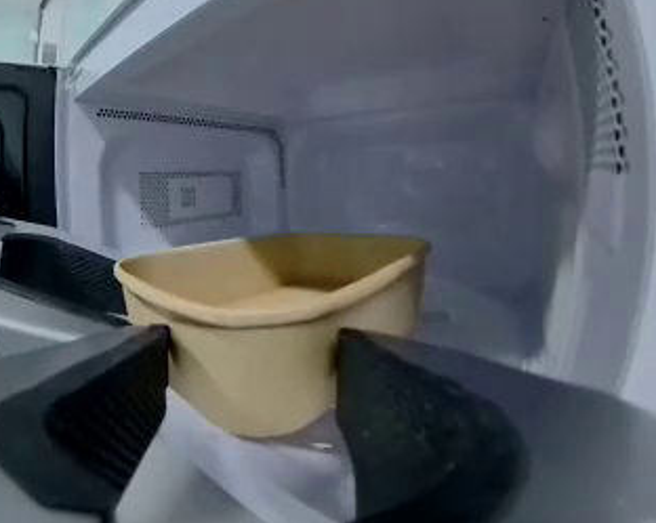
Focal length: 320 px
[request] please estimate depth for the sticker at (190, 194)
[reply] ~30 cm.
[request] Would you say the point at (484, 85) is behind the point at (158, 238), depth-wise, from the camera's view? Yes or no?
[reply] No.
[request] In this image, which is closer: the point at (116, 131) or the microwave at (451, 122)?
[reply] The point at (116, 131).
